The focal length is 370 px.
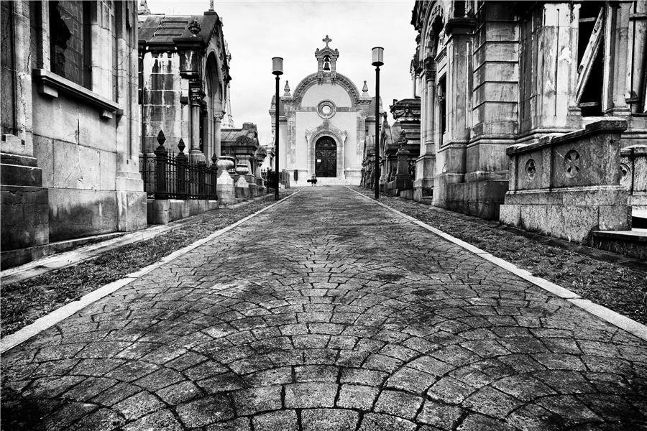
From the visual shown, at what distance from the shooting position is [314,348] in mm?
2604

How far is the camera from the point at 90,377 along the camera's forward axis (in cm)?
231

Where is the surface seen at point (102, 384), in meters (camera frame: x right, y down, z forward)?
(-1.33, 1.02, 2.23)

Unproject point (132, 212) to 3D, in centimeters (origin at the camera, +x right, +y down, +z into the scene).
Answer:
(-424, -7, 821)

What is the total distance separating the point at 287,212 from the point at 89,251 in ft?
22.8

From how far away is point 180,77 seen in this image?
15.1 metres

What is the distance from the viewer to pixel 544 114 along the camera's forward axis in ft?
31.7

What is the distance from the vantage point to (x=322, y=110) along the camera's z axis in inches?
2016

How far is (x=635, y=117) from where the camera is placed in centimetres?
992

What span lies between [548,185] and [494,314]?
497 cm

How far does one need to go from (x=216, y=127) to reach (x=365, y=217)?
1135cm

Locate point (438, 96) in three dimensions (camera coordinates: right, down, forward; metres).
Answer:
(4.97, -5.16, 16.02)

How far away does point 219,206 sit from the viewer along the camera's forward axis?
589 inches

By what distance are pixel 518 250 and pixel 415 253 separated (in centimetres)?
172

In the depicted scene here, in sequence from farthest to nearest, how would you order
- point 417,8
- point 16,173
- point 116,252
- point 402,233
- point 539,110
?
1. point 417,8
2. point 539,110
3. point 402,233
4. point 116,252
5. point 16,173

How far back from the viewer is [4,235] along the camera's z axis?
16.0 ft

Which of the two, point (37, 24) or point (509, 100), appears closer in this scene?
point (37, 24)

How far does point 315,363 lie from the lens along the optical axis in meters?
2.40

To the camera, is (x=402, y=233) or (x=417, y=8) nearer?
(x=402, y=233)

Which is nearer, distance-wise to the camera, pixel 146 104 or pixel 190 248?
pixel 190 248

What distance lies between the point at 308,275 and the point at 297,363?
2133 millimetres

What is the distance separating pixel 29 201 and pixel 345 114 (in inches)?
1899

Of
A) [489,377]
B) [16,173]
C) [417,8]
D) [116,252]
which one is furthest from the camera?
[417,8]
